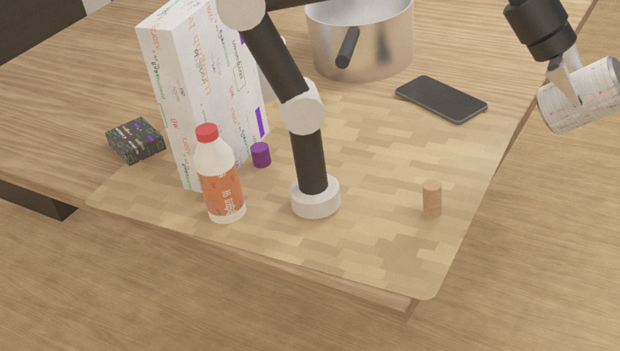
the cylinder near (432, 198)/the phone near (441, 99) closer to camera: The cylinder
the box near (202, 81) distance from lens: 94.3 centimeters
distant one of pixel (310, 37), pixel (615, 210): Pixel (615, 210)
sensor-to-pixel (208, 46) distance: 94.2 centimeters
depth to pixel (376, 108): 116.2 centimeters
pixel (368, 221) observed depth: 93.5 centimeters
